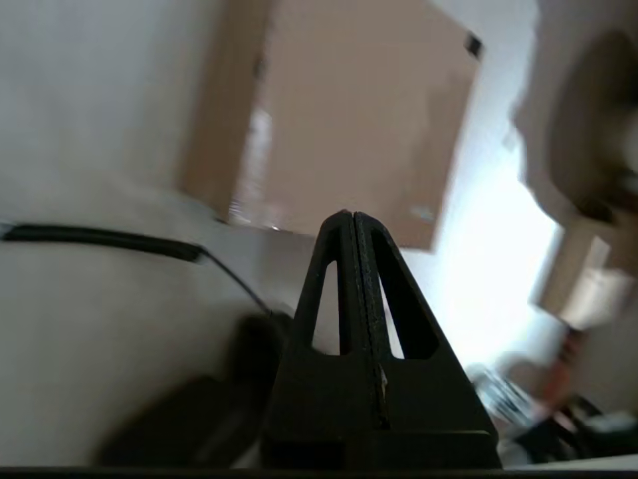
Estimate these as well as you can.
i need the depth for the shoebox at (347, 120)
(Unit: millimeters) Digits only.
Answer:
515
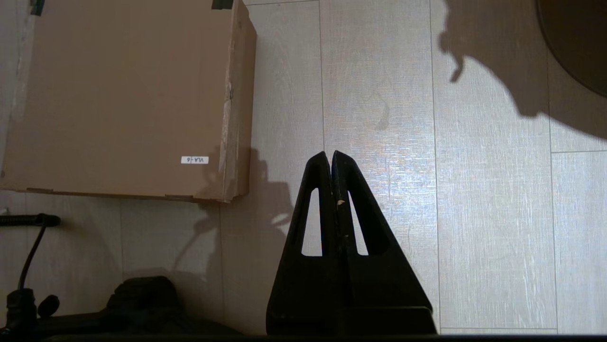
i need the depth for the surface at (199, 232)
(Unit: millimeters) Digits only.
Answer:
587
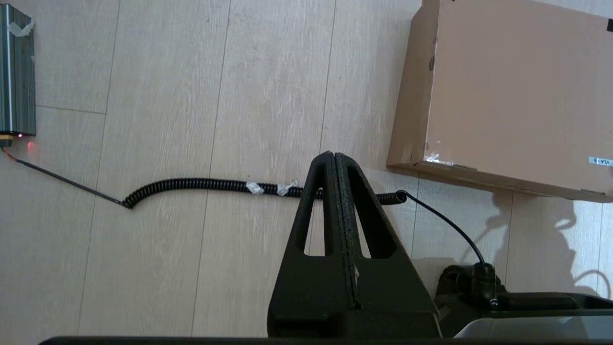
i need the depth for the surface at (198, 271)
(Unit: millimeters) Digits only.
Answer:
611
